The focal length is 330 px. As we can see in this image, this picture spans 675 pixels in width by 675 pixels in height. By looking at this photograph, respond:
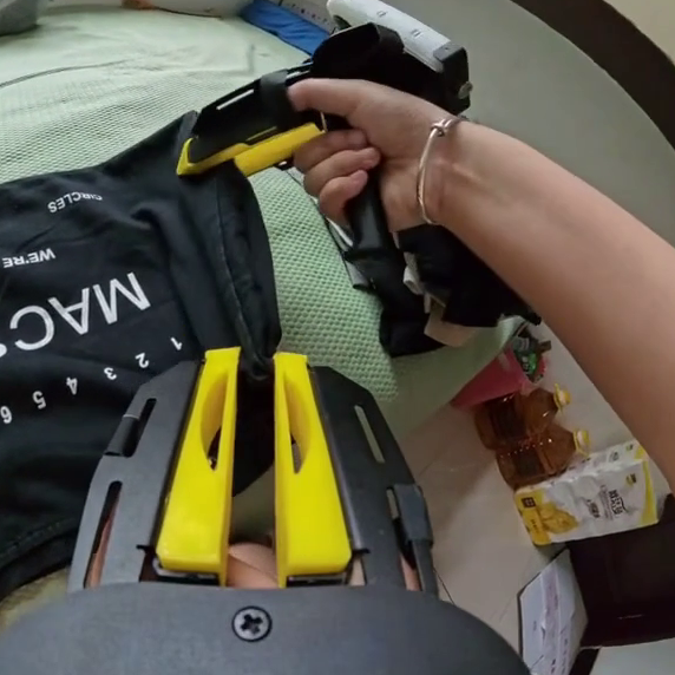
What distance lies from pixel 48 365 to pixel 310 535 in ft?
0.71

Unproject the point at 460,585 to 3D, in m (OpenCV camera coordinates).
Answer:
(0.466, 0.799, 0.897)

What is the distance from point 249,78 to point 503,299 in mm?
674

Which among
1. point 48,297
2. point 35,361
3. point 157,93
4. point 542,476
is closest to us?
point 35,361

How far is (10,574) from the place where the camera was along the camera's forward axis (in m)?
0.10

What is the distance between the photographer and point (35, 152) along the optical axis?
0.785 ft

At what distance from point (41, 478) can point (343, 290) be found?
1.072 feet

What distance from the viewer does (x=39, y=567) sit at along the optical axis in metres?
0.11

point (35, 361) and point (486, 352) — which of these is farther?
point (486, 352)

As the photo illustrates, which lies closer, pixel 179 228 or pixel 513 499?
pixel 179 228

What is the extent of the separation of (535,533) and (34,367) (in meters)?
1.67

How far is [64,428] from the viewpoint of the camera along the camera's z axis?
0.16 m

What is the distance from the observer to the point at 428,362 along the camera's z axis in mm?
407

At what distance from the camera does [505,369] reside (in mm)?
1016

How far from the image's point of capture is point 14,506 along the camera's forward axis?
116 millimetres

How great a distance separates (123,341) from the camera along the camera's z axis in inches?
8.17

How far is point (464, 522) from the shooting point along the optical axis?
100.9cm

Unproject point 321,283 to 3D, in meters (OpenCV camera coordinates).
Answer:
(-0.016, -0.058, 0.355)

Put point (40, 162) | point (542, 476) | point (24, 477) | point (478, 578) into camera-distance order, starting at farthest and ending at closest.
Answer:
point (542, 476) → point (478, 578) → point (40, 162) → point (24, 477)

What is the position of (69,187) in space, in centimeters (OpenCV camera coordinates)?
(-25.3, -16.1, 23.8)

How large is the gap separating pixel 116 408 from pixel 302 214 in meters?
0.31

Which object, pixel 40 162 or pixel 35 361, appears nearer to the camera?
pixel 35 361

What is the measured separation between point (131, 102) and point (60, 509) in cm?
53.1
